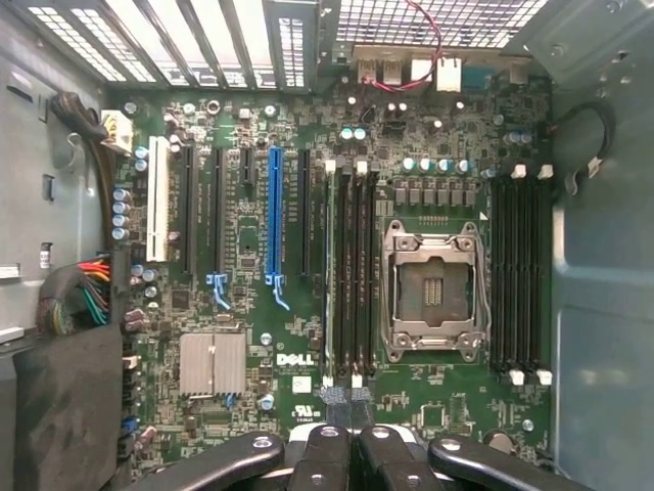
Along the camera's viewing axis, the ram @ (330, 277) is 29.0 centimetres out.
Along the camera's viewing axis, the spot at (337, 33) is 25.3 centimetres out.
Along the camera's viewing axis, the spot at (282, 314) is 29.5 centimetres out.
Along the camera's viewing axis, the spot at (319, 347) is 29.6 centimetres out.
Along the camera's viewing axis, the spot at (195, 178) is 28.9 centimetres out.
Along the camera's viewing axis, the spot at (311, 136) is 29.9 centimetres out.
